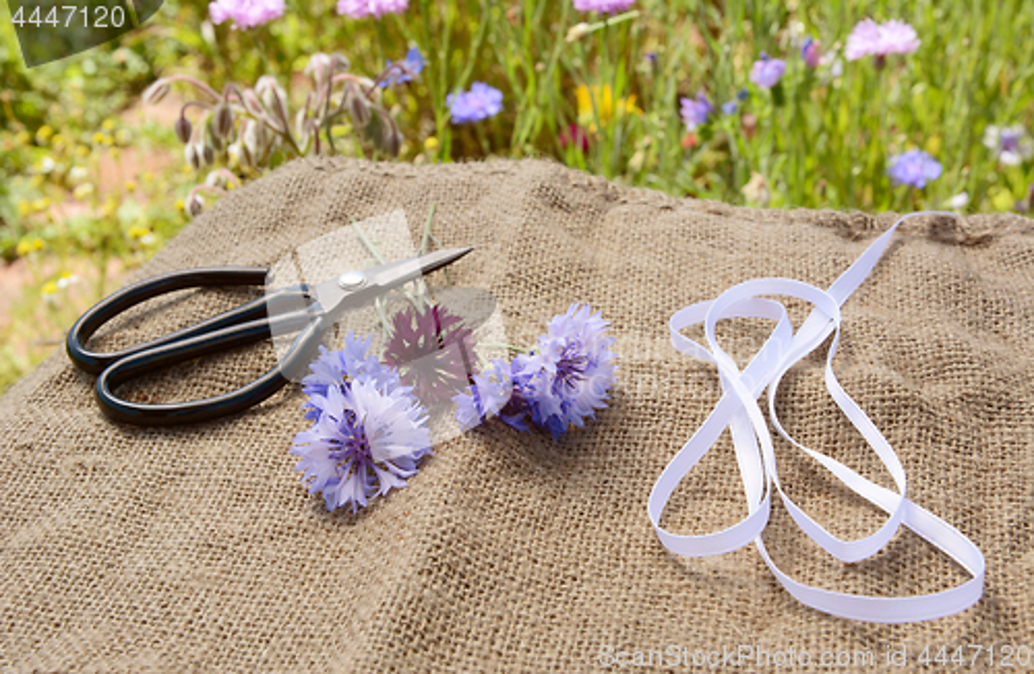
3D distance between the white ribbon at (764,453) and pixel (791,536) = 3 cm
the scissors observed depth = 46 cm
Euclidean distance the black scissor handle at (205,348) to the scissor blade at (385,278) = 8 cm
